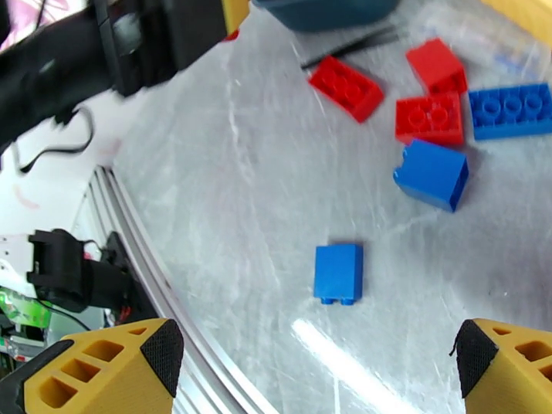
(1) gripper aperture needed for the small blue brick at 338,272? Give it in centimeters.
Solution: 3.4 cm
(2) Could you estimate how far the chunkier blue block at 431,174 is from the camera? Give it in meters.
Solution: 0.192 m
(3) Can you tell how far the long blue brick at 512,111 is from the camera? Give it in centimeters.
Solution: 19.0 cm
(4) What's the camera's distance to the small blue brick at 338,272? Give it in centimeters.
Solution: 21.9 cm
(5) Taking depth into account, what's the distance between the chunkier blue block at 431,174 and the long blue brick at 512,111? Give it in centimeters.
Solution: 7.8 cm
